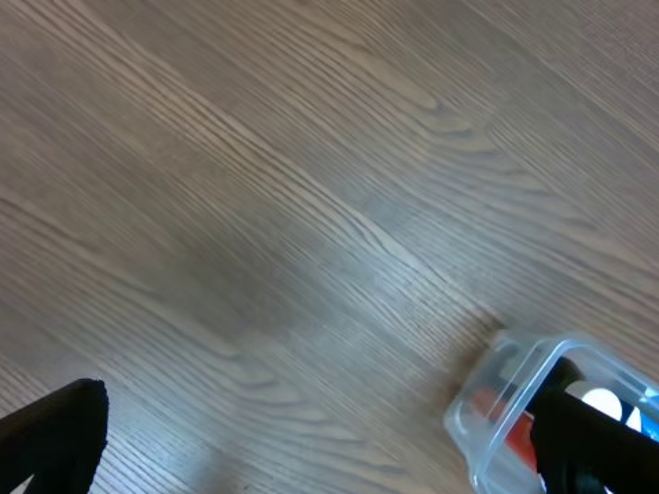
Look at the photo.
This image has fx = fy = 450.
Estimate how far from the lens the spot at pixel (486,340) is. Report lengths in cm. A rough figure will do. Leave out the unit.
41
Estimate how far from the lens the spot at pixel (276,55) is. Report lengths in cm. A rough figure will do. Leave out the unit.
39
Estimate how far from the lens the spot at pixel (44,165) is. Report lengths in cm. A rough figure will do. Leave out the unit.
37
Estimate how far from the lens the spot at pixel (413,124) is. Report lengths in cm. A rough figure will do. Leave out the unit.
40
Estimate how far from the lens the spot at pixel (500,51) is. Report lengths in cm. A rough figure will do. Leave out the unit.
41
Estimate how far from the lens the spot at pixel (326,131) is. Report lengths in cm. A rough figure will do. Leave out the unit.
39
